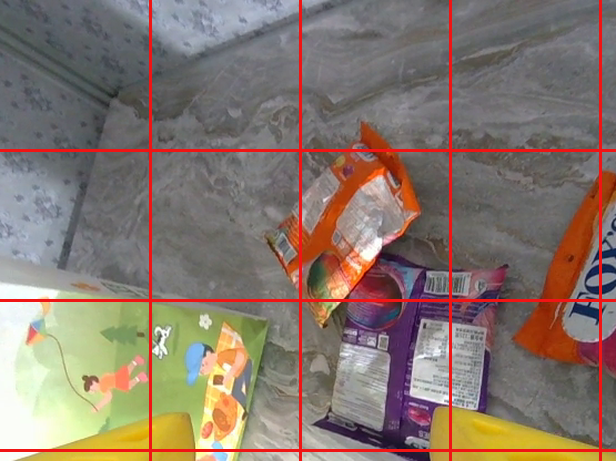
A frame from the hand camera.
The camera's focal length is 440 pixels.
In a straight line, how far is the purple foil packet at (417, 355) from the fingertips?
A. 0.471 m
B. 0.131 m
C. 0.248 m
C

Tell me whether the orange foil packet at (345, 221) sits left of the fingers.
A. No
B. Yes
A

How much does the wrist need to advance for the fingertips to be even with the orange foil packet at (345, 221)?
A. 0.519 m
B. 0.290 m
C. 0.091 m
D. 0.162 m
B

